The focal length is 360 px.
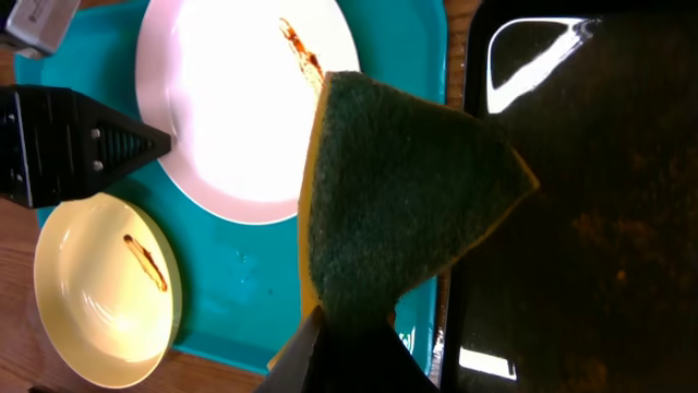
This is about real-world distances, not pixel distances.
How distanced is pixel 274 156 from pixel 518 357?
219 millimetres

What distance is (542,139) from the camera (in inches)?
8.05

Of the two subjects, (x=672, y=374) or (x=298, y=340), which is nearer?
(x=298, y=340)

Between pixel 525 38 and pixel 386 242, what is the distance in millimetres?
179

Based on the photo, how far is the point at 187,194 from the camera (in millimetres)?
293

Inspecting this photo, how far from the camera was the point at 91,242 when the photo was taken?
366mm

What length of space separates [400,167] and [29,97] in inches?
8.18

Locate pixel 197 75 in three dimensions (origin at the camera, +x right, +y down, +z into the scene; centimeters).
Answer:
(-12.0, -9.6, 28.5)

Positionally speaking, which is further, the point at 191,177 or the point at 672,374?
the point at 191,177

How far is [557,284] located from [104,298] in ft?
1.380

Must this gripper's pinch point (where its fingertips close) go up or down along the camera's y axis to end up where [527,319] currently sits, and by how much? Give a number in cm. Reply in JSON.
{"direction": "down", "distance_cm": 4.4}

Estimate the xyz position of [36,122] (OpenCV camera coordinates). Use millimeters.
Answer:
(-165, -39, 187)

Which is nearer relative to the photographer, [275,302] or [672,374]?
[672,374]

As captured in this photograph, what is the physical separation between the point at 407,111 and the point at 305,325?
0.057 metres

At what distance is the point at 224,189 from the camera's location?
0.958 feet

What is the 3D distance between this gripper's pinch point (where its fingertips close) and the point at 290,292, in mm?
204

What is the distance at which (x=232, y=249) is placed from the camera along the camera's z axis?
303 millimetres

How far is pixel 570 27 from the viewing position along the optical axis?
0.626 ft

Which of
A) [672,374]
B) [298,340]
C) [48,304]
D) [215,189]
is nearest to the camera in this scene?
[298,340]

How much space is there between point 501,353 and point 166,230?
0.965ft

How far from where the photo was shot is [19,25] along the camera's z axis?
19.0 cm

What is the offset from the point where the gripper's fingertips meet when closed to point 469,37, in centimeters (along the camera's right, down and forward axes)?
(6.6, -11.9, 9.3)

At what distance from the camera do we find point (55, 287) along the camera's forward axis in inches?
14.92

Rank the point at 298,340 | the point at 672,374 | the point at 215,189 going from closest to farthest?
the point at 298,340 → the point at 672,374 → the point at 215,189

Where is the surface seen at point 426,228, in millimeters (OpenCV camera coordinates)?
(19, 8, 85)

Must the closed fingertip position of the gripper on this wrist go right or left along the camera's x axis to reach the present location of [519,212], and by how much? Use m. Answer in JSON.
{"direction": "right", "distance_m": 0.106}

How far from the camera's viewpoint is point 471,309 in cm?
23.4
